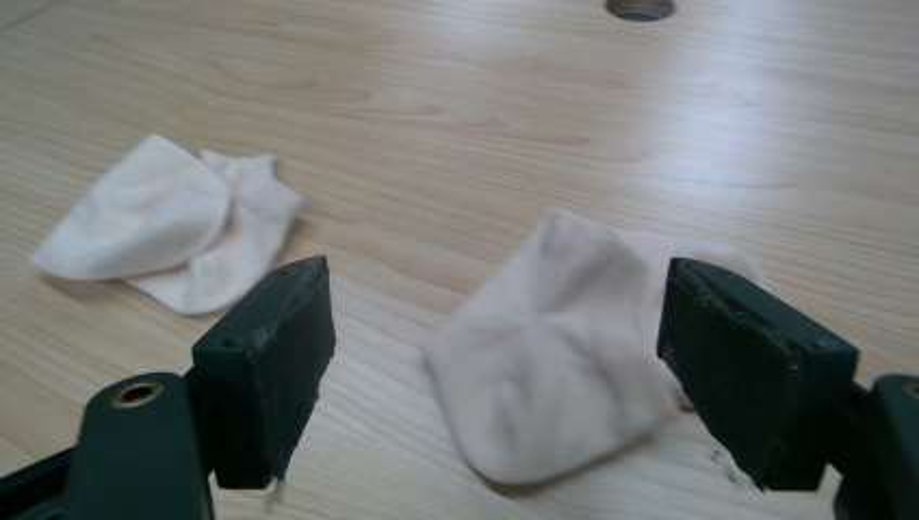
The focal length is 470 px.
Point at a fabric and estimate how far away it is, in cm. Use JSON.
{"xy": [555, 384], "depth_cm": 15.6}
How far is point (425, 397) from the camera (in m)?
0.170
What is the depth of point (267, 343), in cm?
6.8
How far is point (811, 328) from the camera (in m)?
0.069
